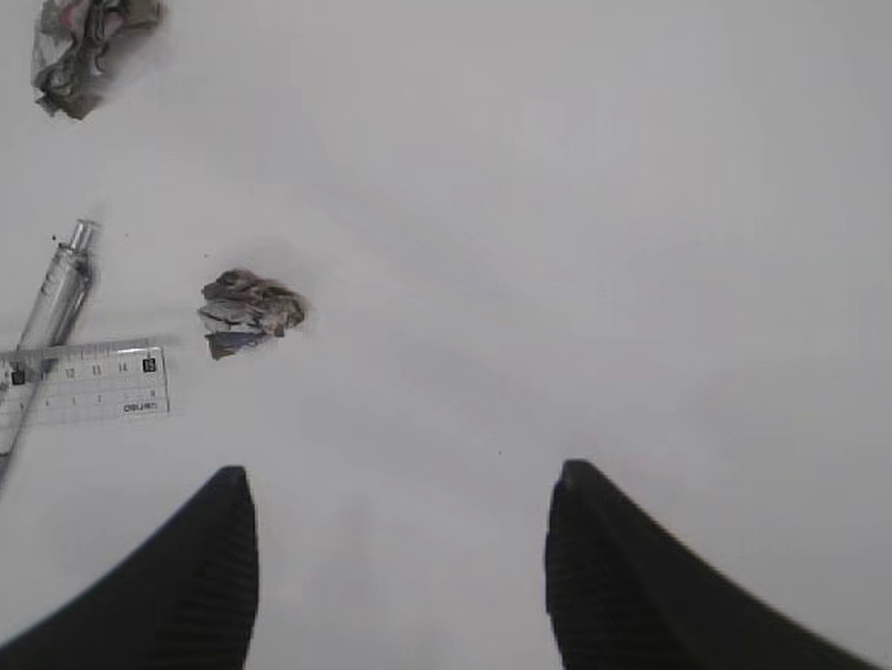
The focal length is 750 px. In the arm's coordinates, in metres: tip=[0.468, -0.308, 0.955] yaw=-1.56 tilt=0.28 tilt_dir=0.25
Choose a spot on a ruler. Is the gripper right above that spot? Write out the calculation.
Ruler: pixel (112, 380)
Where the gripper would land: (418, 327)
Gap right in the image ≈ -0.116 m
Gap up in the image ≈ -0.019 m
Image right, in the arm's axes = (cos(yaw), sin(yaw)) = (cos(-1.56), sin(-1.56)) = (0.011, -1.000)
Image up, in the arm's axes = (-sin(yaw), cos(yaw)) = (1.000, 0.011)
Move = gap right · image right + gap up · image up = -0.116 · (0.011, -1.000) + (-0.019) · (1.000, 0.011) = (-0.020, 0.116) m
Goal = tip + move = (0.468, -0.308) + (-0.020, 0.116) = (0.448, -0.192) m
Length of the move = √((-0.020)² + 0.116²) = 0.118 m
Lined up (within 0.02 m)? 0.118 ≥ 0.02, so no
